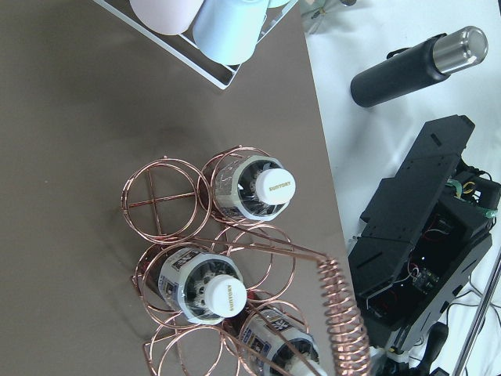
- Could you tell me the width of the tea bottle at (x=265, y=186) in cm? Digits only.
= 6.9
- Tell which is farther away: the basket at (x=156, y=204) or the tea bottle at (x=265, y=186).
= basket
